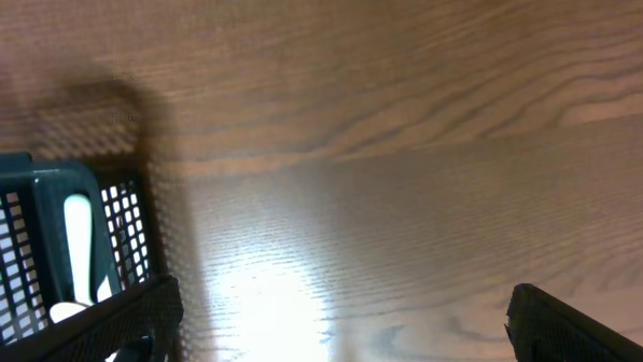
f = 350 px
In the left-right direction, the black basket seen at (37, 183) is displaced from the claw by 283 millimeters left.
Along where the gripper points, the separation between its tips and the black basket is 215 millimeters.
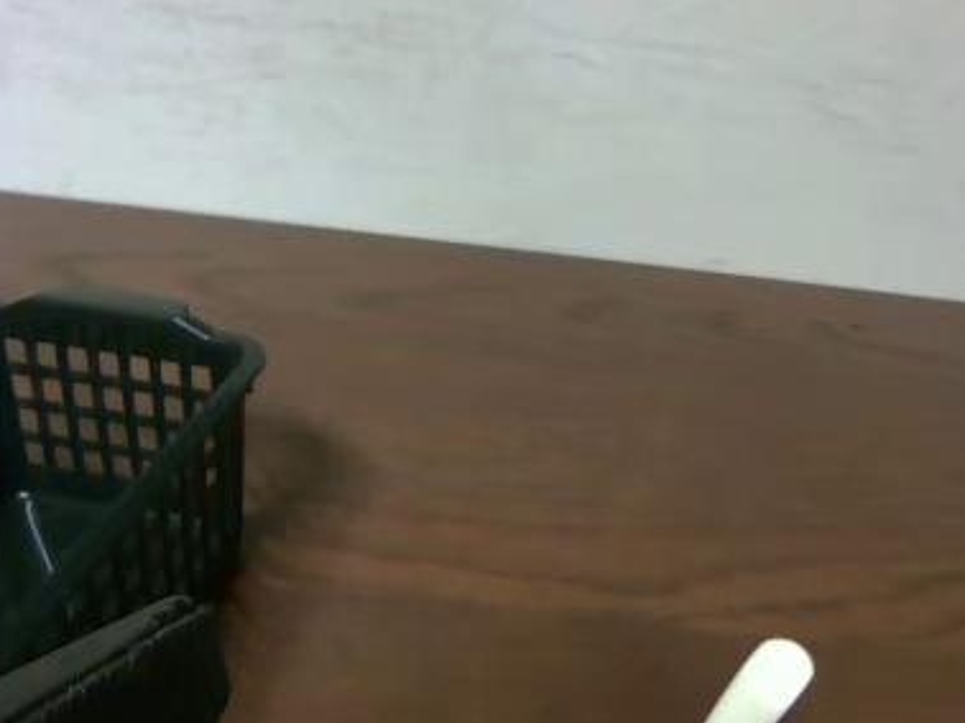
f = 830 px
In the left-right direction, the black basket seen at (19, 430) is displaced from the claw by 229 millimeters left.
Along where the gripper points, the separation between its tips and the black basket seen at (19, 430) is 208 millimeters.
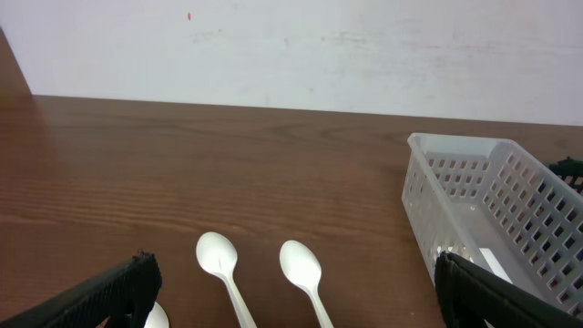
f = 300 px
In the left-right direction, the spoon seen at (215, 249) is displaced from the claw by 78 millimeters left.
Along where the gripper points, the separation between its tips and the white basket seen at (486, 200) is 249 millimeters.
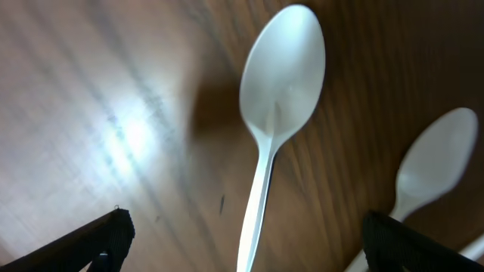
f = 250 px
In the left-right direction, the spoon seen at (281, 85) is displaced from the claw by 19 millimeters right.
Along where the gripper points, the separation between its tips and the spoon seen at (281, 85) is 44 millimeters.
